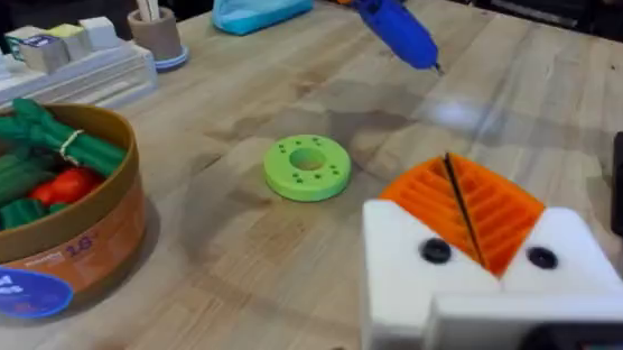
How wide does the hand have to open to take the green disc at (307,160)? No need to be exact. Use a full sentence. Side to side, the width of the green disc at (307,160) is about 84 mm.
Looking at this photo, is the vegetable at (75,182) or the green disc at (307,160) farther from where the picture was taken? Use a full sentence. Depth comparison of the vegetable at (75,182) and the green disc at (307,160): the farther is the green disc.
